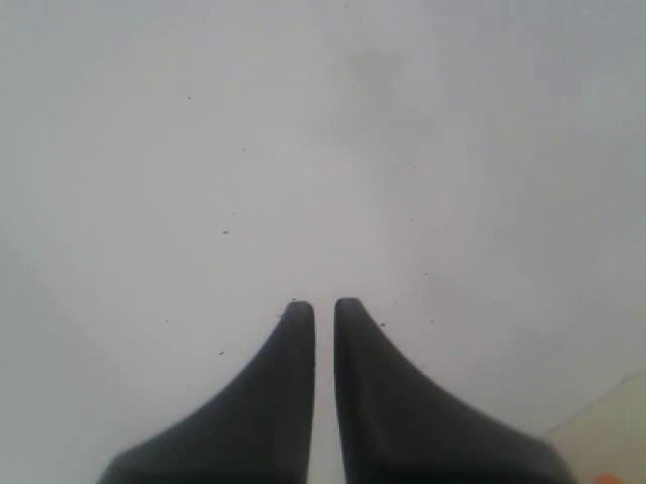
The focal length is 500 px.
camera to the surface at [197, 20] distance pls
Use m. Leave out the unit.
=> 0.551
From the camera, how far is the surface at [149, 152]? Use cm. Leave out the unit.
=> 57.2
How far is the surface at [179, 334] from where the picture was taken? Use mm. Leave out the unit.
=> 628
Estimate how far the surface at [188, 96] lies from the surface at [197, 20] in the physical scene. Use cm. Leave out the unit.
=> 8.2
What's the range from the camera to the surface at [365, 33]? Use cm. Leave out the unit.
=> 58.9
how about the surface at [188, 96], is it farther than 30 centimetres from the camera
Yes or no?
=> Yes
